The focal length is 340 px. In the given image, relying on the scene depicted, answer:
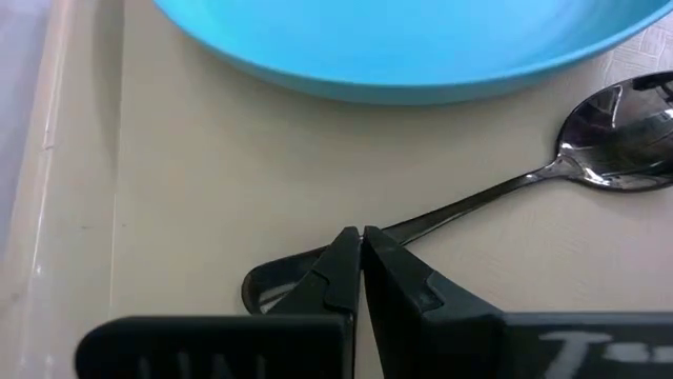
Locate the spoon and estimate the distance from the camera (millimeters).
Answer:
(547, 173), 128 millimeters

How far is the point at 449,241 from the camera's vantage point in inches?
4.86

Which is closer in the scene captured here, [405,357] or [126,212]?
[405,357]

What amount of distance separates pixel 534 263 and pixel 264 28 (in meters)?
0.160

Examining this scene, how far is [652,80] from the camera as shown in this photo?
0.437 feet

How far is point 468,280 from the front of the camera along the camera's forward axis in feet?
0.385

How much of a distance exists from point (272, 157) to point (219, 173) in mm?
24

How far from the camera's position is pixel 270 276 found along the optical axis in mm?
118

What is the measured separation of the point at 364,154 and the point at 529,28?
9.8 cm

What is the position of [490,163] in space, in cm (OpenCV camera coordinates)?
(6.0, -1.0, 13.3)

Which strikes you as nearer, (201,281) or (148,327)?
(148,327)

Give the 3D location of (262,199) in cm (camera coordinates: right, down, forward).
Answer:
(-3.0, 0.4, 13.7)

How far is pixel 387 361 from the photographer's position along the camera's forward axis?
0.080 meters

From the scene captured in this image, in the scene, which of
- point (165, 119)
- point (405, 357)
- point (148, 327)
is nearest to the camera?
point (148, 327)

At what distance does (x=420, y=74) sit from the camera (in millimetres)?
151

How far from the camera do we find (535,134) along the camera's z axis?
13.7cm

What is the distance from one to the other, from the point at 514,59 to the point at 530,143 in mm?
40

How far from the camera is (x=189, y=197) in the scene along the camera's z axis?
0.462ft
